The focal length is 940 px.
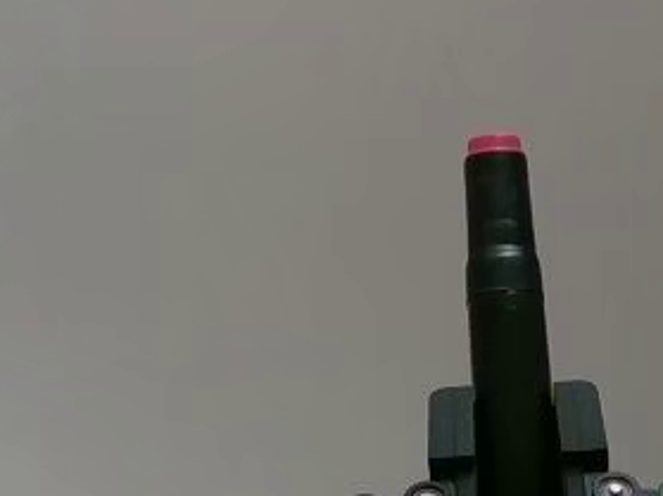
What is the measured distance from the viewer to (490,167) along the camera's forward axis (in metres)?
0.166

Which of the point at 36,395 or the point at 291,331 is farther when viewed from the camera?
the point at 36,395

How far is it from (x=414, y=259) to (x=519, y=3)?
121 millimetres

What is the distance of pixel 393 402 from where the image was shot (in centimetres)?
43.4

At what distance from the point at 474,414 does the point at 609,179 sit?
0.235m

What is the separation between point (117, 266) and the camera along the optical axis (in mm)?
497

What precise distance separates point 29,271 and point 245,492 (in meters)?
0.163

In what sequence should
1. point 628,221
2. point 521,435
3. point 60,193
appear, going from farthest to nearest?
point 60,193 > point 628,221 > point 521,435

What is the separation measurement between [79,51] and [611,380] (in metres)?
0.301

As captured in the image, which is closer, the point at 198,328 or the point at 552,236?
the point at 552,236

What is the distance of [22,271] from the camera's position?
52.8 centimetres

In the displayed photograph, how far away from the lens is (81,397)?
524 mm

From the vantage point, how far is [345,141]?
1.376 ft

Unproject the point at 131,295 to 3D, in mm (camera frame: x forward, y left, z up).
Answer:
(496, 97, -22)

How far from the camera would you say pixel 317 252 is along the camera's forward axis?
43.8 centimetres

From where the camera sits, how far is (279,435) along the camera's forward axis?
0.468 m

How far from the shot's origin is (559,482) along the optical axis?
14.4 centimetres

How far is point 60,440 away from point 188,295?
4.74 inches

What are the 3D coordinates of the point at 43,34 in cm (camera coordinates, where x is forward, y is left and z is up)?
(49.0, 14.3, 10.8)

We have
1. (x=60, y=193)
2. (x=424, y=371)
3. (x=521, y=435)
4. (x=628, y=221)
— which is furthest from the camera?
(x=60, y=193)

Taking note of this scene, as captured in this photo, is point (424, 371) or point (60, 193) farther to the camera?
point (60, 193)

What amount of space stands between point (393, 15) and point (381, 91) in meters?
0.033

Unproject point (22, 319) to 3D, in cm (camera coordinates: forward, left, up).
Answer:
(53.5, 16.0, -3.6)
